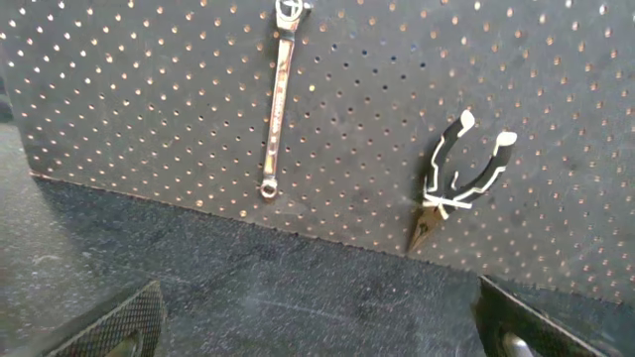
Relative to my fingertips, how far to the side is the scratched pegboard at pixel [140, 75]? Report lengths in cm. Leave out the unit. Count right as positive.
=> -18.3
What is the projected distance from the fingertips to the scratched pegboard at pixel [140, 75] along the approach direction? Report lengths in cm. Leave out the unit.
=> 24.3
